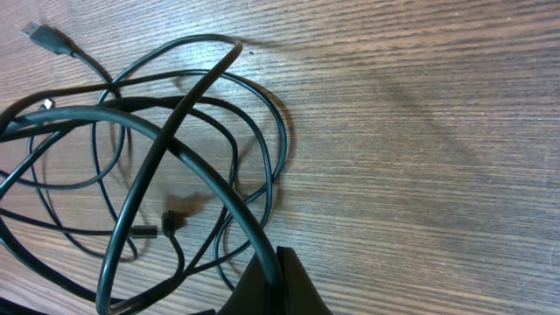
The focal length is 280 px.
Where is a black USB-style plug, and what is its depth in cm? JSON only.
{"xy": [44, 35], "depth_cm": 21.4}
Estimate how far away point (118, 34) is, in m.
0.199
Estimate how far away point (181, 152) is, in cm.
7.7
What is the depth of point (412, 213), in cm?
14.8
